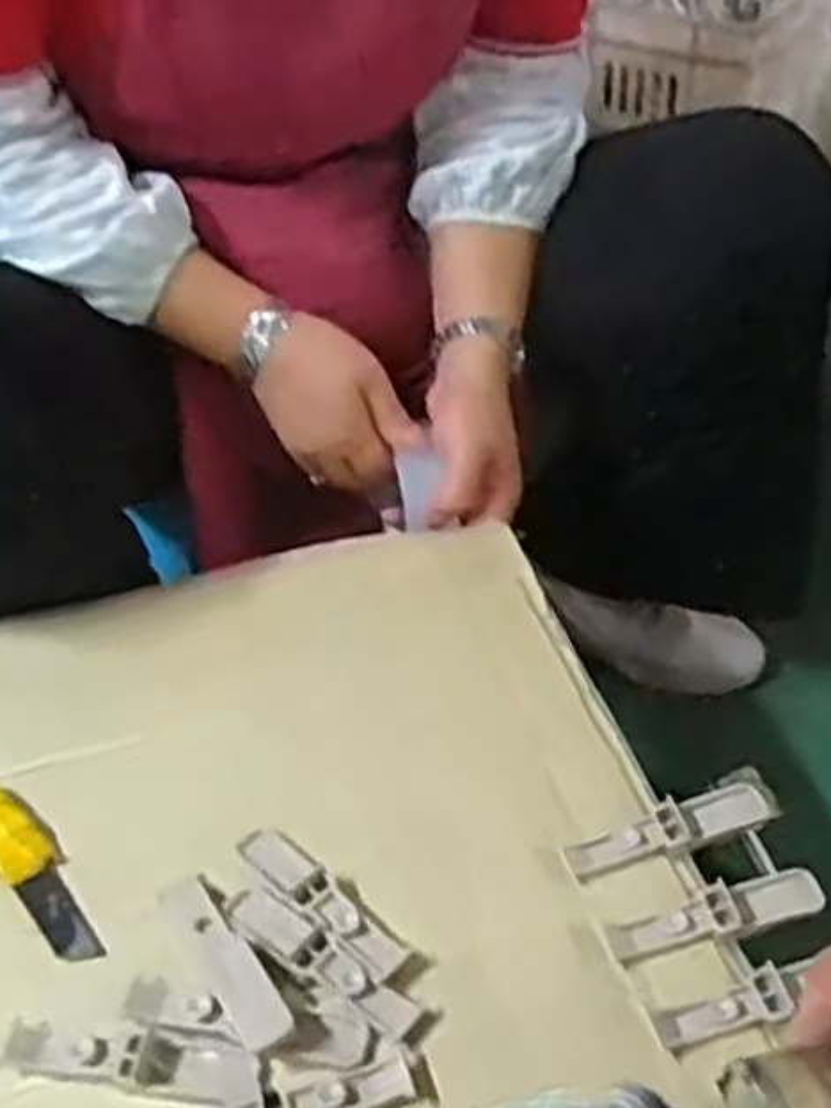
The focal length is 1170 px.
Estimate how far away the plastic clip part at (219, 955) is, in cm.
47.8
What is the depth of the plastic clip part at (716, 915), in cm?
50.2
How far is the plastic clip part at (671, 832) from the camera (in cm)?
53.1
